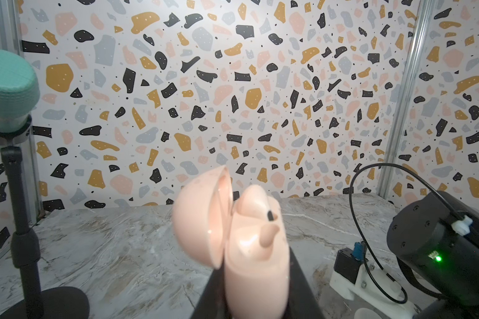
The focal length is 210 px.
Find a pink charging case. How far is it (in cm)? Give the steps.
Location: (223, 232)
Edge pixels: (211, 267), (281, 215)
Apparent size = √((281 − 211)² + (267 − 215)²) = 87 px
Physical size ≈ 3.1 cm
Depth = focal length × physical size / apparent size = 210 × 3.1 / 87 = 7.5 cm
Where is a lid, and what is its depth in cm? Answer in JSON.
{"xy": [202, 211], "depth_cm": 6.9}
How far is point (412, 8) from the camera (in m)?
0.775
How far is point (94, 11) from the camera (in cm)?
50.2
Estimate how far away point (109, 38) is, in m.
0.524
